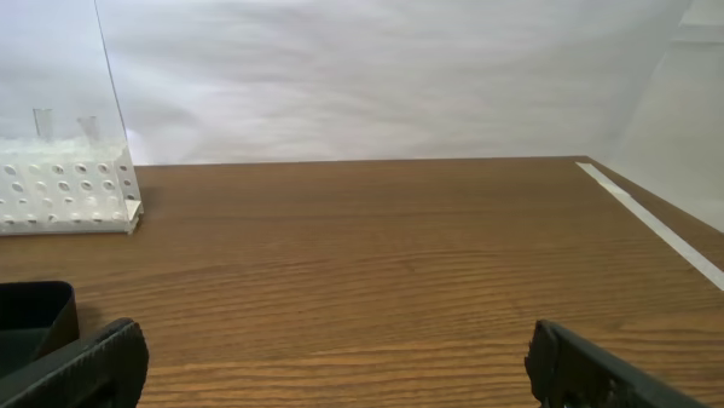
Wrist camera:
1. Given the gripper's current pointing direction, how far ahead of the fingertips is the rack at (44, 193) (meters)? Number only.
0.270
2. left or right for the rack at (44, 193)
left
